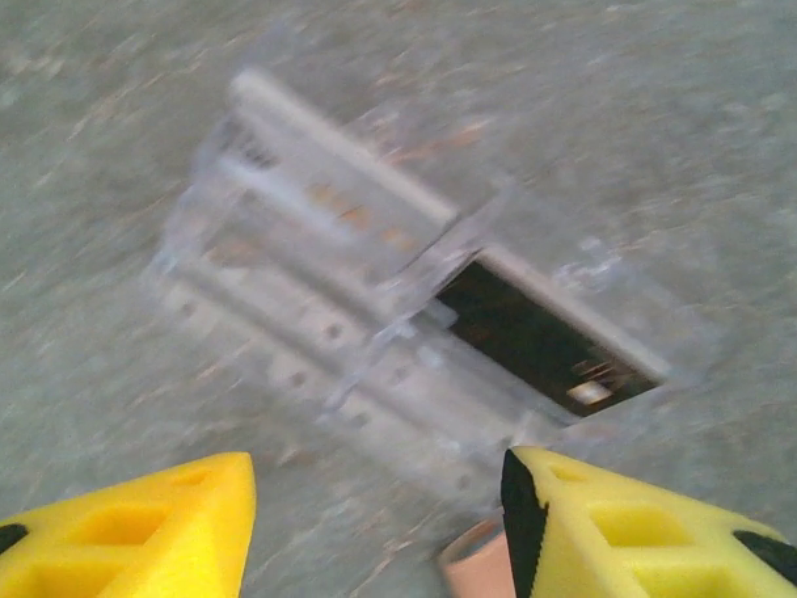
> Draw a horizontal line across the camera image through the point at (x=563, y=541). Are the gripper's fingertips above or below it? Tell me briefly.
In the camera image, the gripper's fingertips are above the point at (x=563, y=541).
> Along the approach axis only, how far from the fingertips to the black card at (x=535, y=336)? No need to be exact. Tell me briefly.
Still 10 cm.
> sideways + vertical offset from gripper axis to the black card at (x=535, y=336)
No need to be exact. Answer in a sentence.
You'd move 6 cm to the right and 3 cm down.
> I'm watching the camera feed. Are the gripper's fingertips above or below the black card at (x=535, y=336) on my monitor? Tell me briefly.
The gripper's fingertips appear below the black card at (x=535, y=336) in the 2D image.
